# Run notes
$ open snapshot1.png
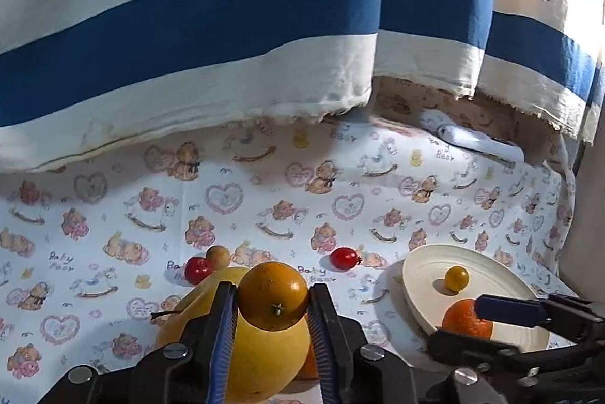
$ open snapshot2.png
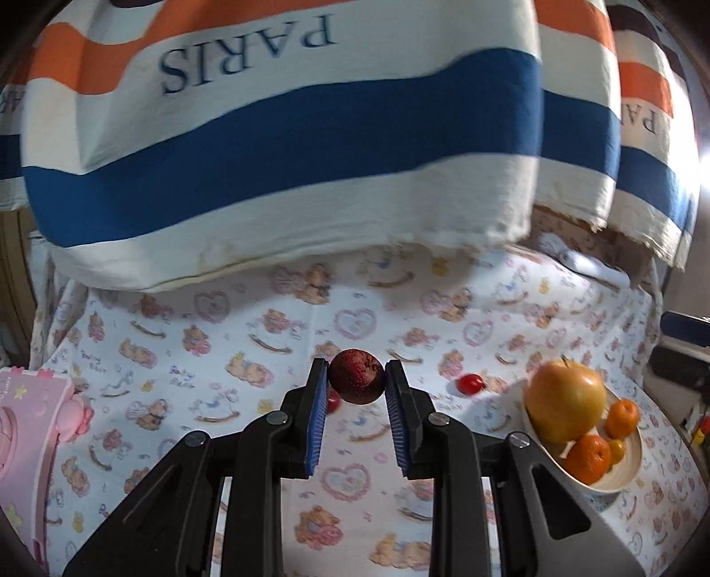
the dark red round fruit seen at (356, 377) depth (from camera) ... 4 inches
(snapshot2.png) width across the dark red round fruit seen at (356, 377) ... 1 inch
